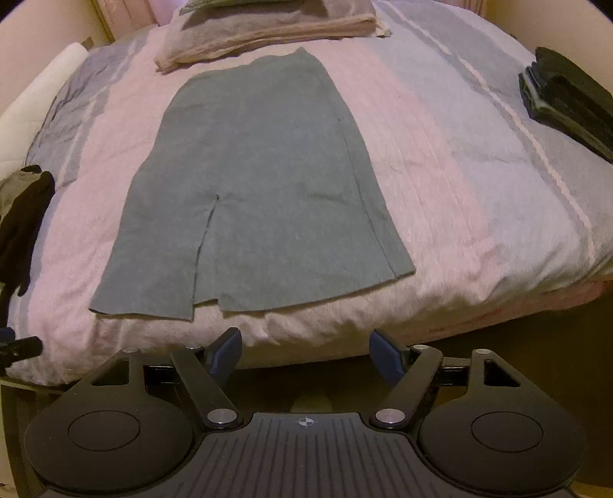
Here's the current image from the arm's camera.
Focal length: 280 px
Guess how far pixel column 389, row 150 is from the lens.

45.1 centimetres

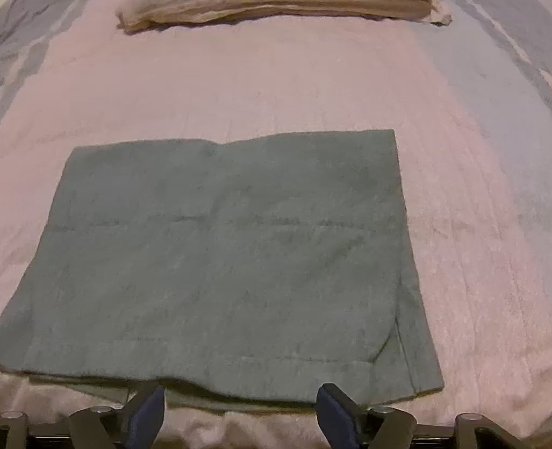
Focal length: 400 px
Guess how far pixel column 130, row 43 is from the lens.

82.2 centimetres

